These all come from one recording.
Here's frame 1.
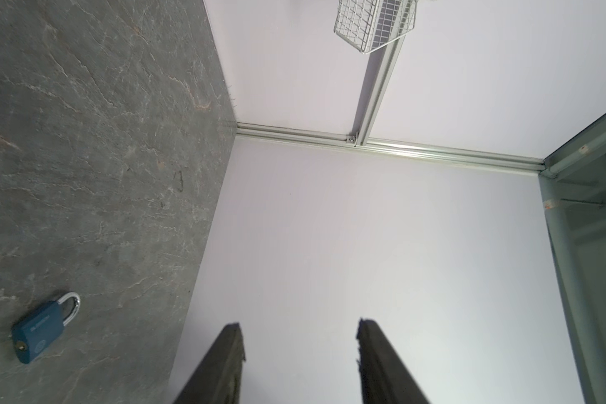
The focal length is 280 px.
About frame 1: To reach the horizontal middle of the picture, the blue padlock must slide right.
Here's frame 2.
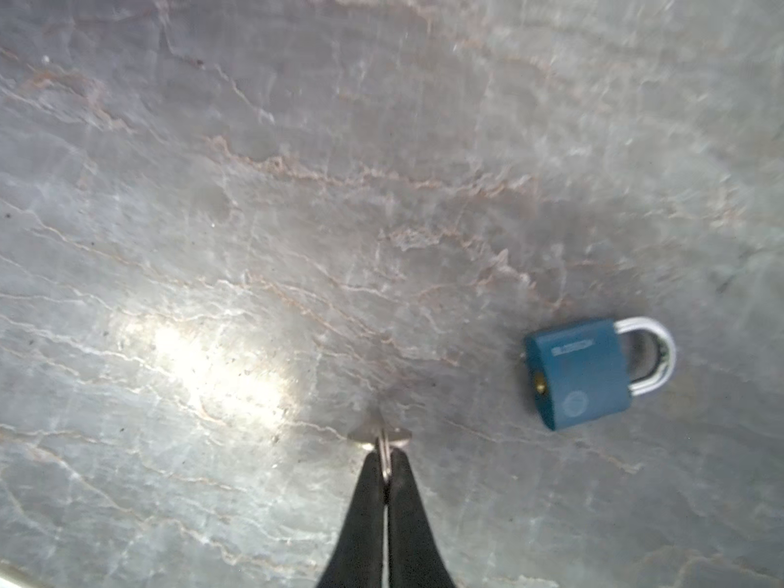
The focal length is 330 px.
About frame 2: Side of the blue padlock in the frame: right.
